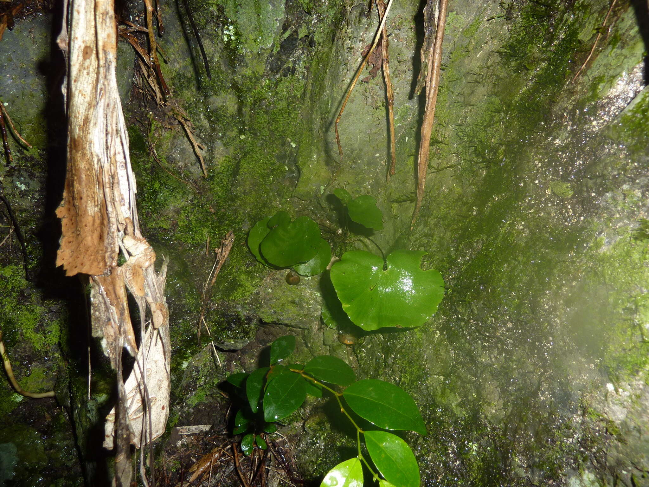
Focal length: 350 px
Work out how far point (640, 273) is from the green leaflet at pixel (387, 289). Tell me briefly.
About 8.3cm.
The plant stem at pixel (347, 415) from point (600, 358), distance? Answer in a sentence.
It comes to 8.7cm.
More than 20cm between the camera and the plant stem at pixel (347, 415)? Return a boolean.
False
Which is nearer to us in this shot, point (600, 358) or the green leaflet at pixel (387, 289)? Tell me briefly.
Point (600, 358), I think.
Point (405, 27) — depth? Tell me briefly.
15.8cm, roughly.
What's the straight distance from point (230, 10) over to point (405, 27)? Tell me briefly.
Roughly 8.4cm in a straight line.
Taking point (640, 273) as the reference, how far behind it is point (230, 10) in depth? Tell me briefly.
About 6.9cm further away.
